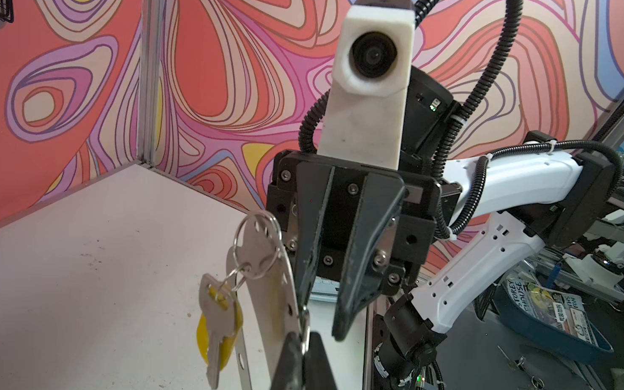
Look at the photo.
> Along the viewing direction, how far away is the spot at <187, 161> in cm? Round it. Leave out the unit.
84
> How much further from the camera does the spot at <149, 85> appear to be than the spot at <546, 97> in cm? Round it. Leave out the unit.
16
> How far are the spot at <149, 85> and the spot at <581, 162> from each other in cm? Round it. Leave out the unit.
90
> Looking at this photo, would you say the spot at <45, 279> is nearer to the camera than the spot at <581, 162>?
nope
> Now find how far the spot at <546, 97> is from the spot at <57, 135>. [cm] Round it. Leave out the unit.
103
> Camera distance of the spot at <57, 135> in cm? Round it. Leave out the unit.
58
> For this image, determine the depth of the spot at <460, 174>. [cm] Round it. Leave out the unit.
31
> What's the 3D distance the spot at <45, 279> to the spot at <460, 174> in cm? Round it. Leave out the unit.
64
